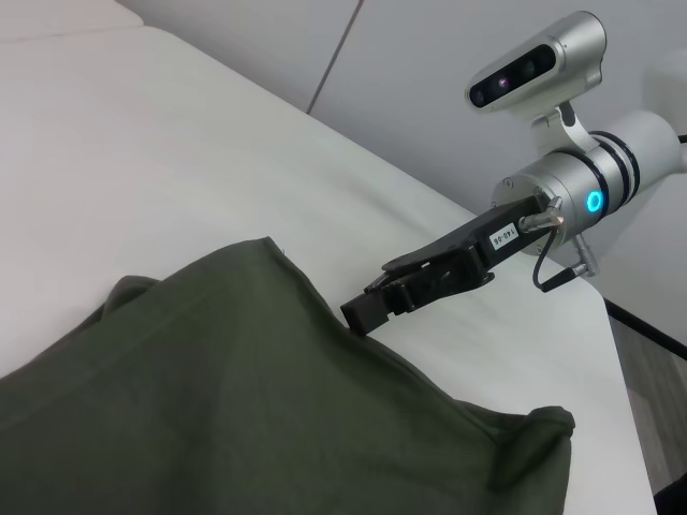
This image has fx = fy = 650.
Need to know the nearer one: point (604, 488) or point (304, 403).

point (304, 403)

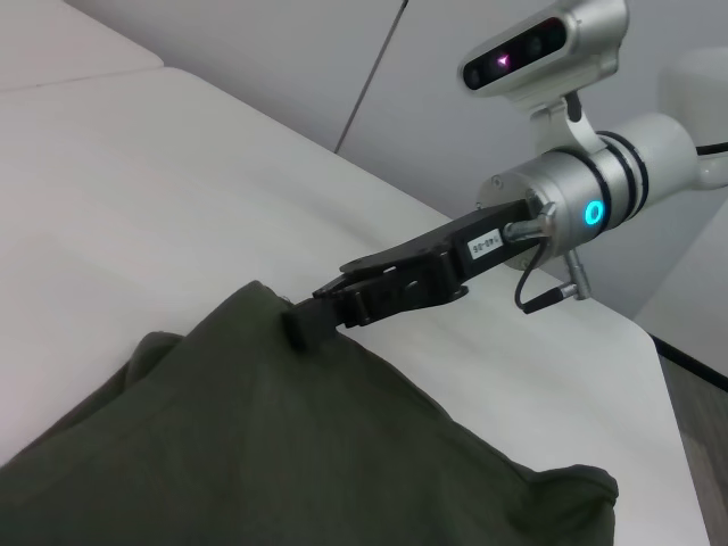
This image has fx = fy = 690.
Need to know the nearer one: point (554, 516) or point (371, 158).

point (554, 516)

